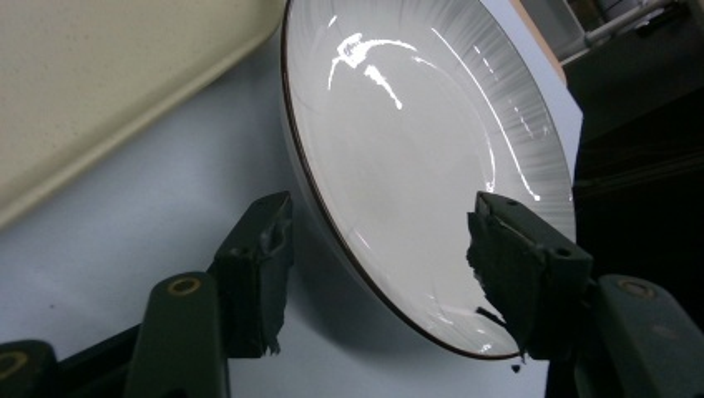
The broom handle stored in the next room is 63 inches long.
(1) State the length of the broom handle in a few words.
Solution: 63 inches
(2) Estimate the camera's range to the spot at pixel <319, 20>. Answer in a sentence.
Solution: Its depth is about 0.144 m.
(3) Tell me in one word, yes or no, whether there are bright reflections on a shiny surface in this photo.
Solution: Yes
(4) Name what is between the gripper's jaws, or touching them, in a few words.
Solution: A white plate's edge
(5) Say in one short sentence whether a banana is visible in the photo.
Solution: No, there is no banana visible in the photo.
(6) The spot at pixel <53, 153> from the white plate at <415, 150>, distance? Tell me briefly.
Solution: Around 0.139 m, point to point.
